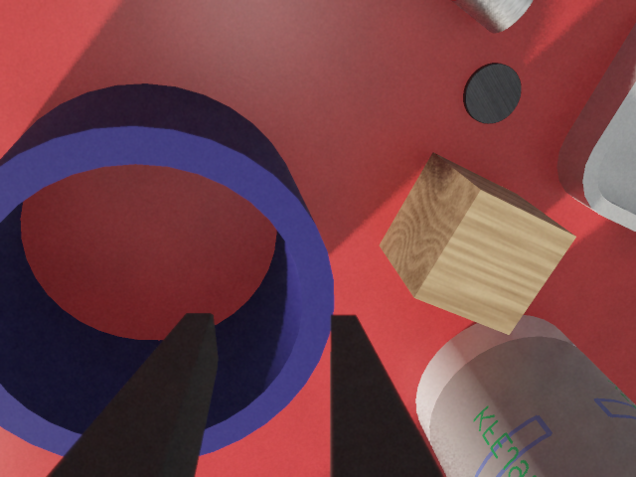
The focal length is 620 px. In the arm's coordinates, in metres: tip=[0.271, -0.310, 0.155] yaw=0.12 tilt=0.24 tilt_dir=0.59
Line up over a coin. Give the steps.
Coin: at (492, 92)
Where the gripper would land: (238, 188)
Offset right in the picture ≈ 0.080 m
Offset up in the picture ≈ 0.026 m
Picture right, in the arm's axes = (cos(yaw), sin(yaw)) = (cos(0.12), sin(0.12)) = (0.993, 0.120)
Picture up, in the arm's axes = (-sin(yaw), cos(yaw)) = (-0.120, 0.993)
Move = offset right * picture right + offset up * picture up = 0.080 * (0.993, 0.120) + 0.026 * (-0.120, 0.993) = (0.076, 0.035) m
Goal = tip + move = (0.271, -0.310) + (0.076, 0.035) = (0.347, -0.275) m
Length of the move = sqrt(0.076^2 + 0.035^2) = 0.084 m
Lined up already (within 0.02 m)? 0.084 >= 0.02, so no
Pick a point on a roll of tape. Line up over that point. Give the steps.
Roll of tape: at (95, 364)
Where the gripper would land: (238, 188)
Offset right in the picture ≈ -0.046 m
Offset up in the picture ≈ -0.047 m
Picture right, in the arm's axes = (cos(yaw), sin(yaw)) = (cos(0.12), sin(0.12)) = (0.993, 0.120)
Picture up, in the arm's axes = (-sin(yaw), cos(yaw)) = (-0.120, 0.993)
Move = offset right * picture right + offset up * picture up = -0.046 * (0.993, 0.120) + (-0.047) * (-0.120, 0.993) = (-0.040, -0.052) m
Goal = tip + move = (0.271, -0.310) + (-0.040, -0.052) = (0.231, -0.362) m
Length of the move = sqrt((-0.040)^2 + (-0.052)^2) = 0.066 m
Lined up already (within 0.02 m)? 0.066 >= 0.02, so no
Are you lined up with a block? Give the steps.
Block: at (473, 245)
Where the gripper would land: (238, 188)
Offset right in the picture ≈ 0.062 m
Offset up in the picture ≈ -0.009 m
Picture right, in the arm's axes = (cos(yaw), sin(yaw)) = (cos(0.12), sin(0.12)) = (0.993, 0.120)
Picture up, in the arm's axes = (-sin(yaw), cos(yaw)) = (-0.120, 0.993)
Move = offset right * picture right + offset up * picture up = 0.062 * (0.993, 0.120) + (-0.009) * (-0.120, 0.993) = (0.063, -0.001) m
Goal = tip + move = (0.271, -0.310) + (0.063, -0.001) = (0.334, -0.311) m
Length of the move = sqrt(0.063^2 + (-0.001)^2) = 0.063 m
Lined up (within 0.02 m)? 0.063 >= 0.02, so no
